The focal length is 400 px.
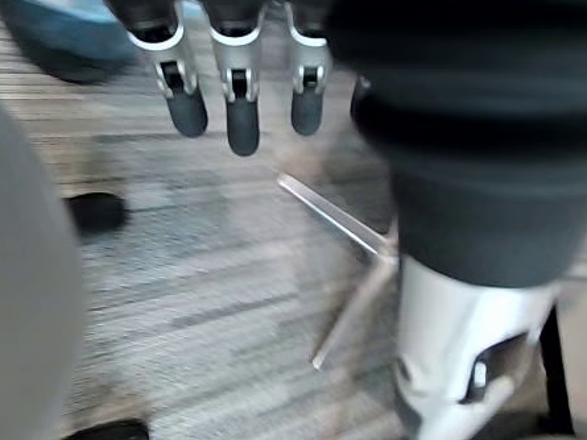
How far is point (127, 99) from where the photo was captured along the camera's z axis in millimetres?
562

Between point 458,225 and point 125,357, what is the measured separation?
23.16 inches

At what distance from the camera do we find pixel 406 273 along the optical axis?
0.072m

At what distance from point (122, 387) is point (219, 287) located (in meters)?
0.190

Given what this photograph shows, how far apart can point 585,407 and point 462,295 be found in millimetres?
1035

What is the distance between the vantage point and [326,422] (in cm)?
70.0

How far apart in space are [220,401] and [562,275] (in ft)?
2.089

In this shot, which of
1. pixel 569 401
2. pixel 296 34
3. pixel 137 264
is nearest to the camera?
pixel 296 34

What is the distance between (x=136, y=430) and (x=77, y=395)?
0.310ft

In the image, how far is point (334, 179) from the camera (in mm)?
731

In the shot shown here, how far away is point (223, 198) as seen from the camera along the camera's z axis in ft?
2.062

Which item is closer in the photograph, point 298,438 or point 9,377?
point 9,377

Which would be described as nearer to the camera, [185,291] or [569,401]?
[185,291]

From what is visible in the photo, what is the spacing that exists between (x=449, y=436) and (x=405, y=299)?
0.098 ft

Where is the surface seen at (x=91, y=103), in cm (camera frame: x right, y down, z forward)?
(-27.7, -16.1, 53.9)

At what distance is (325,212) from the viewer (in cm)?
67.7

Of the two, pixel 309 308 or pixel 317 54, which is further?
pixel 309 308

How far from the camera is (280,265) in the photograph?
0.670m

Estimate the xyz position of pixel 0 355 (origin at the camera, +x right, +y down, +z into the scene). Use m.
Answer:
(-0.114, 0.053, 0.153)

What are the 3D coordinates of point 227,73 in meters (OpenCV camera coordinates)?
(-0.024, -0.053, 0.143)

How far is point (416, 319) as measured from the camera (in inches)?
2.87

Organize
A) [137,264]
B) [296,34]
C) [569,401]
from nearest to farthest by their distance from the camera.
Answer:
1. [296,34]
2. [137,264]
3. [569,401]

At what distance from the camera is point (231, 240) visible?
0.632 m
